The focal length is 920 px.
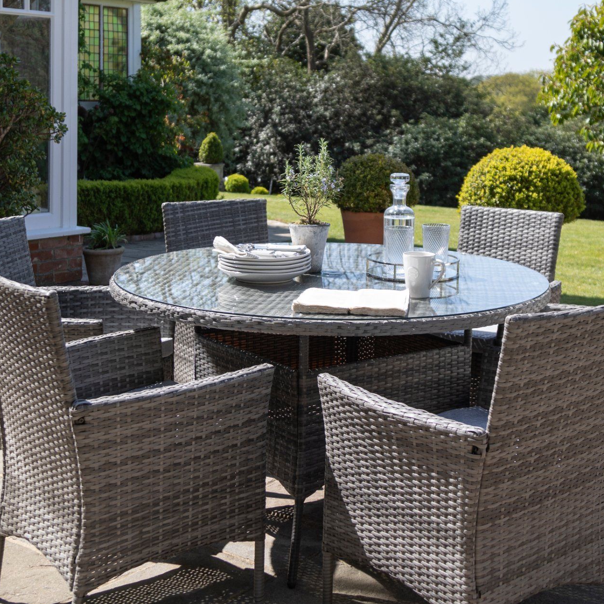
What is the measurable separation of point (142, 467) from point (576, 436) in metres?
1.09

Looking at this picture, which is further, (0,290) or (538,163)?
(538,163)

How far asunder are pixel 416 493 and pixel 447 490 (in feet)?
0.35

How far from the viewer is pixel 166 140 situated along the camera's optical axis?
1145cm

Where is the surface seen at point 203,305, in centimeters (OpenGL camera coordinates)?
(-29, -1, -276)

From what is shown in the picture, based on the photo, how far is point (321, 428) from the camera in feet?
9.65

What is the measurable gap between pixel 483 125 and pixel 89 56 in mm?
8706

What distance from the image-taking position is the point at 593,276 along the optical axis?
8.73 meters

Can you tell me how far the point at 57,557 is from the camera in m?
2.37

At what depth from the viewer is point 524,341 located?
78.9 inches

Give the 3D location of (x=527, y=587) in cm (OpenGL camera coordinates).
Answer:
(56, -70, -226)

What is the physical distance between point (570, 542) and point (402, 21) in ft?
69.5

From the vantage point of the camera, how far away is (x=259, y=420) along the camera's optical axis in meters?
2.59

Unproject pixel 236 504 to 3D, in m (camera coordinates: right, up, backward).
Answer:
(-0.18, -0.57, -2.58)

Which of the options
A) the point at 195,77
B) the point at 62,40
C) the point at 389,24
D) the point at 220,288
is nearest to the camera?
the point at 220,288

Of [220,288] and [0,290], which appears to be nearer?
[0,290]

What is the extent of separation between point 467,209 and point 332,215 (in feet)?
26.2

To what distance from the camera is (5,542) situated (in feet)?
9.26

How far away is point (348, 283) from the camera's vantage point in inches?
127

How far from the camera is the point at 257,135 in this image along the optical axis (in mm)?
18525

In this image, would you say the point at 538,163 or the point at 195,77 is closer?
the point at 538,163

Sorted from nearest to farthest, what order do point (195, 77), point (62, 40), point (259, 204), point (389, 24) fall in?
1. point (259, 204)
2. point (62, 40)
3. point (195, 77)
4. point (389, 24)

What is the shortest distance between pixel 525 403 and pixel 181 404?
867mm
